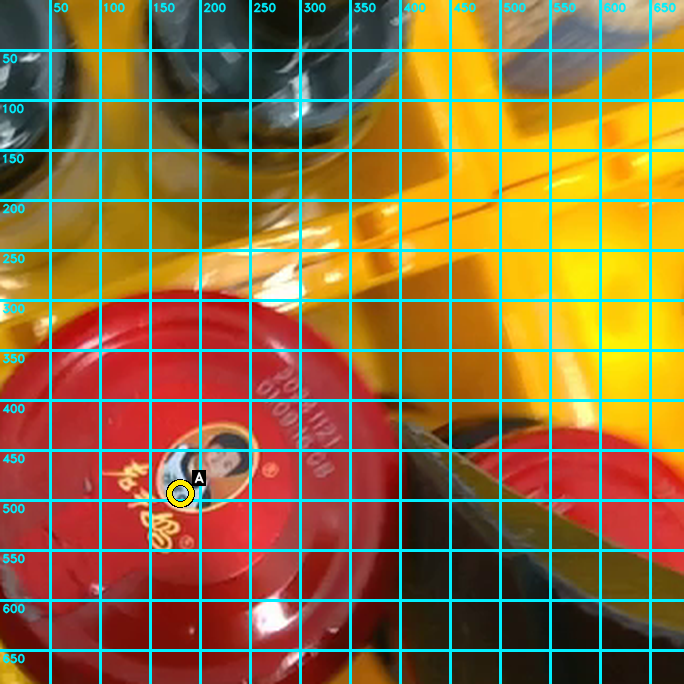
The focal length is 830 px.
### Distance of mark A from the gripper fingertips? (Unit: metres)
0.035

